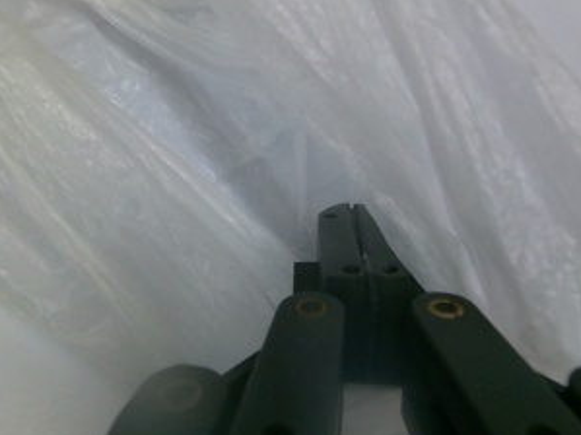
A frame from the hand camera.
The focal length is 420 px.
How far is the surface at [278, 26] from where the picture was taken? about 11 cm
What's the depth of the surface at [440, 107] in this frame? about 12 cm
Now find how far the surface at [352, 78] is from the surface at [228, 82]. about 3 cm
